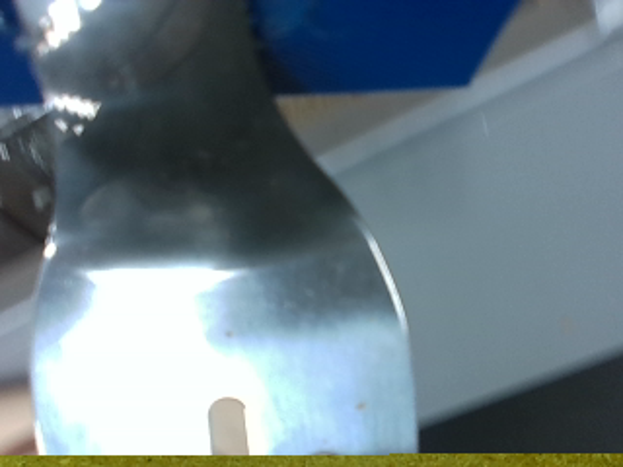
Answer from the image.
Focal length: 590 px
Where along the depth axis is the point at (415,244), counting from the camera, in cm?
The depth is 21.9 cm.
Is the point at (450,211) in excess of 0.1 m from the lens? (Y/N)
Y
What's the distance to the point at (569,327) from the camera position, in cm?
27.0 cm, roughly.
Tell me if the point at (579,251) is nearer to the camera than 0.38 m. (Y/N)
Y
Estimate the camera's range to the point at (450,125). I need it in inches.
Depth: 7.4 in.
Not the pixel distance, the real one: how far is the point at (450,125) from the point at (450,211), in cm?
About 3.5 cm apart.
